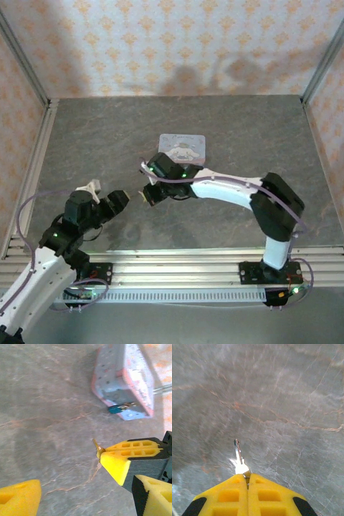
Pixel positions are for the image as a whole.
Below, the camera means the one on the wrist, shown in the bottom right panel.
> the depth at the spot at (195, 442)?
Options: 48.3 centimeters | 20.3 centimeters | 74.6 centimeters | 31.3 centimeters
20.3 centimeters
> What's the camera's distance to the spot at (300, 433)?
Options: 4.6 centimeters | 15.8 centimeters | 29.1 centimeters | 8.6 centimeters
15.8 centimeters
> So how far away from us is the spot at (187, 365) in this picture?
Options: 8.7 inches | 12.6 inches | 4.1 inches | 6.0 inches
8.7 inches
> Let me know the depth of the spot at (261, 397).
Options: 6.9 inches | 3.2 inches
6.9 inches
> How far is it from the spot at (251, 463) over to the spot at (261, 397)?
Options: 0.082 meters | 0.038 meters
0.082 meters
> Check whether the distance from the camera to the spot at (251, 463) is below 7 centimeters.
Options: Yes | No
No
